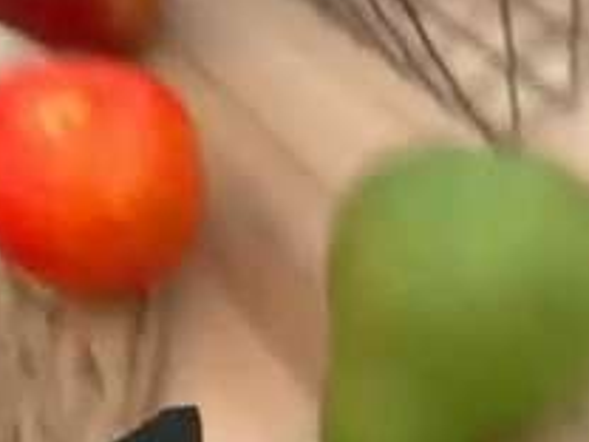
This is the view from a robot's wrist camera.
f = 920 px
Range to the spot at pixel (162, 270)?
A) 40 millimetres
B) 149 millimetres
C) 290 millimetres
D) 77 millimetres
C) 290 millimetres
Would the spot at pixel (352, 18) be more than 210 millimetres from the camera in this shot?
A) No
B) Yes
B) Yes
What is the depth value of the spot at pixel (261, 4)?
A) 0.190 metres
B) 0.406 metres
B) 0.406 metres
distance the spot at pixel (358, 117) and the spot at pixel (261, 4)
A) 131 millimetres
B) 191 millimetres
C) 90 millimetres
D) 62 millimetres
C) 90 millimetres
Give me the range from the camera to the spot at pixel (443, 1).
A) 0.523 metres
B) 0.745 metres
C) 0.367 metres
C) 0.367 metres
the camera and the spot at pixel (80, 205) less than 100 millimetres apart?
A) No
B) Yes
A) No
